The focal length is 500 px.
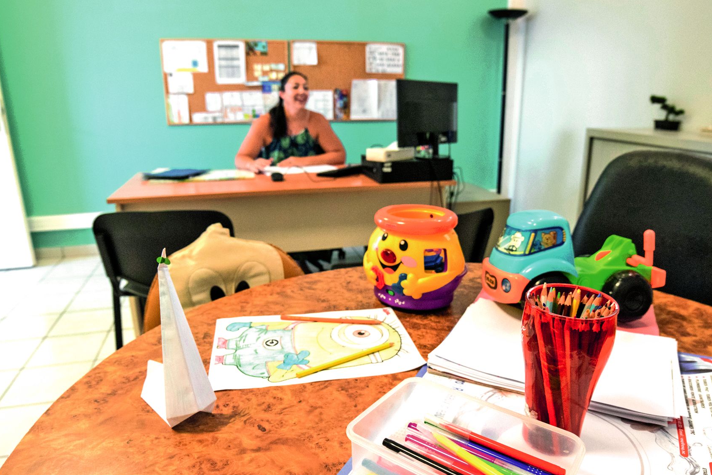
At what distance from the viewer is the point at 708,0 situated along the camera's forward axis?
235 cm

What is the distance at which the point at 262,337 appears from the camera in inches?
31.1

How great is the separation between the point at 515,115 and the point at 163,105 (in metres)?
2.82

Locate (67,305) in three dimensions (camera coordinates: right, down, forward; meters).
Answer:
(-1.64, 0.39, 2.87)

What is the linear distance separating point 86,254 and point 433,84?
2.97m

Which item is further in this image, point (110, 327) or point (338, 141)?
point (338, 141)

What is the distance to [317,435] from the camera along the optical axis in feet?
1.84

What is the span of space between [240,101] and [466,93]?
6.09 feet

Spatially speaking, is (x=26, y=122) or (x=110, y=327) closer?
(x=110, y=327)

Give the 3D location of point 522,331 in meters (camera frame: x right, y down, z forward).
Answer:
(0.18, 0.10, 0.52)

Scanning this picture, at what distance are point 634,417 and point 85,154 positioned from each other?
3990 millimetres

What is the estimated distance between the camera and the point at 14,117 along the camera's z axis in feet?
11.7

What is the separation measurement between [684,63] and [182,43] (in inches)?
126

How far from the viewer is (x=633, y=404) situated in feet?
1.85

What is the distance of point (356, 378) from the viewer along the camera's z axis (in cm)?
67

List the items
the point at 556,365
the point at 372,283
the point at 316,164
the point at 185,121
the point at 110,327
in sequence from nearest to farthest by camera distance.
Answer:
the point at 556,365, the point at 372,283, the point at 110,327, the point at 316,164, the point at 185,121

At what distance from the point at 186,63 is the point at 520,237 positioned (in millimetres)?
3521

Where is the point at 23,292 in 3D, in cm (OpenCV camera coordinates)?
(-202, 34, 308)

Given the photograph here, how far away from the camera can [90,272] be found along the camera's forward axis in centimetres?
348

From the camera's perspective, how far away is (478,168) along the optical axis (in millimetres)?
4402

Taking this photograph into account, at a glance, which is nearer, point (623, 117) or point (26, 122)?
point (623, 117)

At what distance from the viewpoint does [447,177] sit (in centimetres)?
259

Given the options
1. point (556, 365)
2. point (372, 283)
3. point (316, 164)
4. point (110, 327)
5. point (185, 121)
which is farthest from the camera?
point (185, 121)
